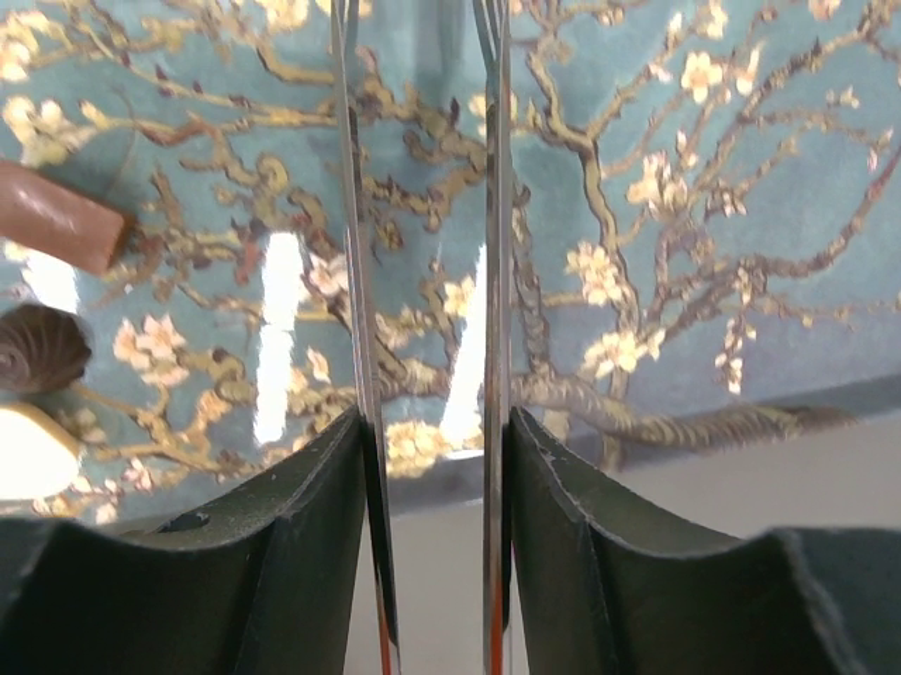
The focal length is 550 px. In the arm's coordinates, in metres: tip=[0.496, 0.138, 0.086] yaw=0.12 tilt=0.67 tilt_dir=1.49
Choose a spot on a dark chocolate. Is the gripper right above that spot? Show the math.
Dark chocolate: at (45, 352)
Where the gripper would land: (414, 363)
Error right in the picture ≈ -0.118 m
Error up in the picture ≈ 0.010 m
Picture right, in the arm's axes = (cos(yaw), sin(yaw)) = (cos(0.12), sin(0.12)) = (0.993, 0.120)
Picture up, in the arm's axes = (-sin(yaw), cos(yaw)) = (-0.120, 0.993)
Move = error right * picture right + error up * picture up = -0.118 * (0.993, 0.120) + 0.010 * (-0.120, 0.993) = (-0.118, -0.004) m
New position = tip + move = (0.496, 0.138) + (-0.118, -0.004) = (0.378, 0.134) m
Distance to move = sqrt((-0.118)^2 + (-0.004)^2) = 0.118 m
Lined up (within 0.02 m)? 0.118 >= 0.02, so no
